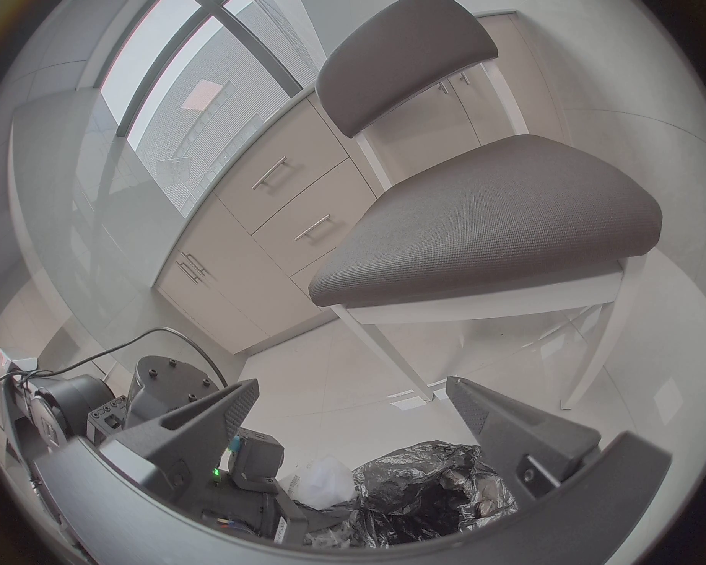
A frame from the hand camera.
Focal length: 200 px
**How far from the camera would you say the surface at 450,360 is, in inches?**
about 20 in

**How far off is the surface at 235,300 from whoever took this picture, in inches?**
about 34 in

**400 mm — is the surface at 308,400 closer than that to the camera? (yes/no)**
no

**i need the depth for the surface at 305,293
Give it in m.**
about 0.83 m

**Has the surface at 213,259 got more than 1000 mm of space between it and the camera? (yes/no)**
no

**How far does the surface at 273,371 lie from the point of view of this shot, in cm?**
about 95 cm

